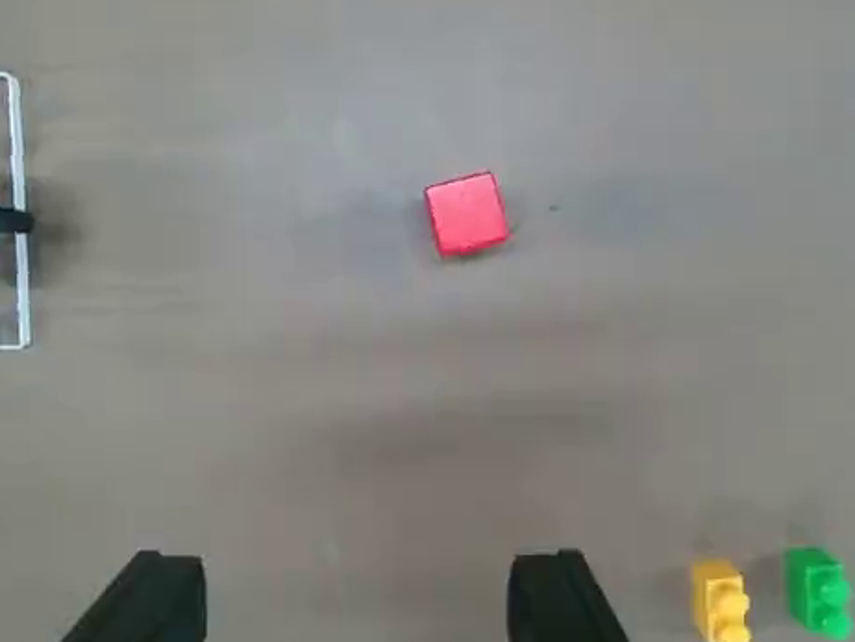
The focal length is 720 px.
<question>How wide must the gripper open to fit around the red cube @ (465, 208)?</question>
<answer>I'd say 4.9cm.</answer>
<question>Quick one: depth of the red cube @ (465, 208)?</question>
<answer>Around 49.3cm.</answer>
